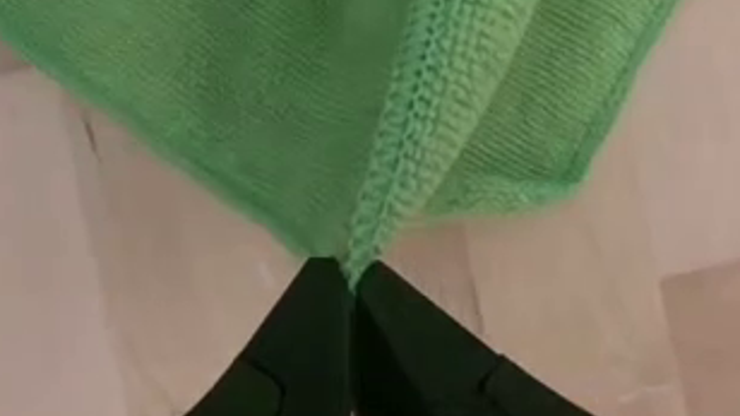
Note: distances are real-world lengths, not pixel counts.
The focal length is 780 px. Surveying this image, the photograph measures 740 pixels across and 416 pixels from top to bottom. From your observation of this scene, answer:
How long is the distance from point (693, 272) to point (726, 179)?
0.98 inches

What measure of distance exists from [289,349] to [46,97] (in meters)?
0.14

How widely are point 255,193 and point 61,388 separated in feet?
0.22

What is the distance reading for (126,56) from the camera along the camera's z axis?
7.08 inches

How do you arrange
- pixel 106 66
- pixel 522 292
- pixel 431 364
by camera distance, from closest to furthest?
pixel 431 364, pixel 106 66, pixel 522 292

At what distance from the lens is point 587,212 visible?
0.20m

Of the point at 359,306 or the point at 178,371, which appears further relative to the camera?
the point at 178,371

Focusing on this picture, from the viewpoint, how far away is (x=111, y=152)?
0.614 feet

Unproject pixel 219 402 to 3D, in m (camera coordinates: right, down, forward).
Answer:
(-0.013, 0.016, 0.066)

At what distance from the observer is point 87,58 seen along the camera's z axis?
7.06 inches

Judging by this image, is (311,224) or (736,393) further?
(736,393)

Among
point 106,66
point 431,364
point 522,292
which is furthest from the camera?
point 522,292

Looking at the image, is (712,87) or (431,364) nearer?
(431,364)

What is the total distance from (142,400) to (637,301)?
0.410ft

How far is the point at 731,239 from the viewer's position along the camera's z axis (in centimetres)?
20.6

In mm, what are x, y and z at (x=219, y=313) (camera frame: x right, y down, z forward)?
(-37, 26, 192)

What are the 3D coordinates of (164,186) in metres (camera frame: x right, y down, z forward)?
(-0.051, -0.005, 0.189)

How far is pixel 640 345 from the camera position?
0.20 metres

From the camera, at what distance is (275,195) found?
18.6 cm

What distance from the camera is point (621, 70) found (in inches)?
7.75

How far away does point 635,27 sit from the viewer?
196 mm

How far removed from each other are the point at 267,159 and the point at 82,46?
0.170 ft

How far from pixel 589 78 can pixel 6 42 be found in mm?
143
